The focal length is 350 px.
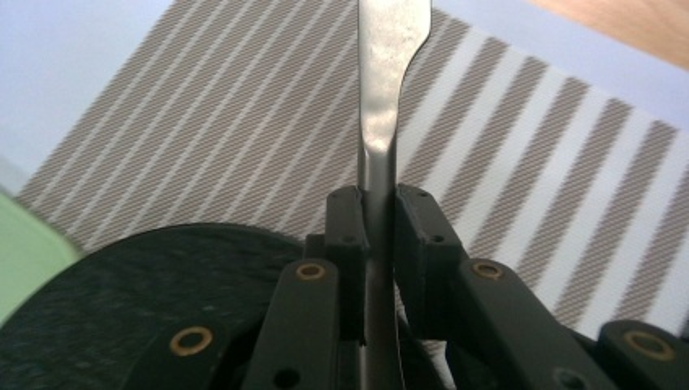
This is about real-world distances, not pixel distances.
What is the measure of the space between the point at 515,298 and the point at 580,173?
140 millimetres

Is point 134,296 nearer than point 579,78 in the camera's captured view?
Yes

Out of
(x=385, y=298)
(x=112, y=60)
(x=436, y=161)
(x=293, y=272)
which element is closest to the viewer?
(x=293, y=272)

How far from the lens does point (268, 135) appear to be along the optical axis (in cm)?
18.2

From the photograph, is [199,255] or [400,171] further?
[400,171]

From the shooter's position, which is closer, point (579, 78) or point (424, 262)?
point (424, 262)

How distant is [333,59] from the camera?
19.0 cm

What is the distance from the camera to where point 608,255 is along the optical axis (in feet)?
0.53

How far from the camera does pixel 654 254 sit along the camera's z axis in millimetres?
161

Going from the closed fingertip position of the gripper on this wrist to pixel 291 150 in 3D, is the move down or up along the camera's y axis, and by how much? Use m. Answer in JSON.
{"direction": "up", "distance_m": 0.029}

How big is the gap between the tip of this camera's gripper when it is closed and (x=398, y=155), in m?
0.07

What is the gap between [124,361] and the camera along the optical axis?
14.6 cm

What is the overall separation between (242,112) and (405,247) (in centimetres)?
13.2

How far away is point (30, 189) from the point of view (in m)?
0.18

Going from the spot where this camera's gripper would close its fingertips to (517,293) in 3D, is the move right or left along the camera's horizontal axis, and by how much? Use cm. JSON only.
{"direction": "right", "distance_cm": 2.3}

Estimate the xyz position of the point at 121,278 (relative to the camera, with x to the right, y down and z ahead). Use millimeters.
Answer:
(-94, 35, 148)

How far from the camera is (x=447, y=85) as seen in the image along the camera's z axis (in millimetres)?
183

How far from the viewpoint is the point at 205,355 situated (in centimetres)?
5.4

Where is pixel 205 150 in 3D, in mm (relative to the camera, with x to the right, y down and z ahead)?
(-72, -23, 183)

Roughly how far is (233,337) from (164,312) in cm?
11.0

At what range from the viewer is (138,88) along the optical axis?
0.631 feet

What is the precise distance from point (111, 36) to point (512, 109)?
0.23 m

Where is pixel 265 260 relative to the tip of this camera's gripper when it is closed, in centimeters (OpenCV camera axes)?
(-4.1, 2.1, 3.5)

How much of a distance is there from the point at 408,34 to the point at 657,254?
15.9 centimetres

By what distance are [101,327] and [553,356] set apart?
166 millimetres

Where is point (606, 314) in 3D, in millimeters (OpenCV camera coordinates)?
(118, 54, 157)

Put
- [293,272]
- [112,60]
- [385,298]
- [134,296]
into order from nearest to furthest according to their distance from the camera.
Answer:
[293,272] → [385,298] → [134,296] → [112,60]
